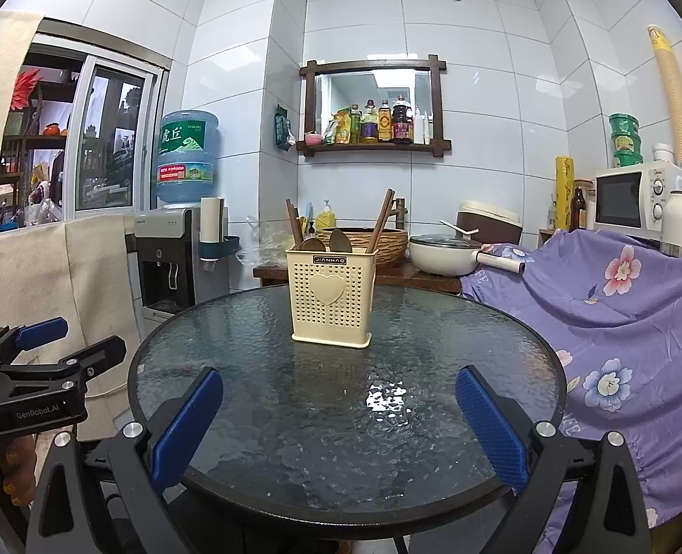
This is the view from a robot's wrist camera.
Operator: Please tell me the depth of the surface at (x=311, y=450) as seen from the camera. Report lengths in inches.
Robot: Around 9.8 in.
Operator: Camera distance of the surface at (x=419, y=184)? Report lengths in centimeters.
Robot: The camera is 134.9 cm from the surface at (x=419, y=184).
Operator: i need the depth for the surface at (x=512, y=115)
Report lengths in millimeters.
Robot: I'd estimate 1133 mm.
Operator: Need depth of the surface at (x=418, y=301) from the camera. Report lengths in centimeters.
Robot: Roughly 72.9 cm.
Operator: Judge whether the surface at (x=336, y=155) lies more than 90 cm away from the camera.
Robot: yes
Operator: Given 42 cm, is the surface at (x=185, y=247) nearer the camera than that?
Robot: no
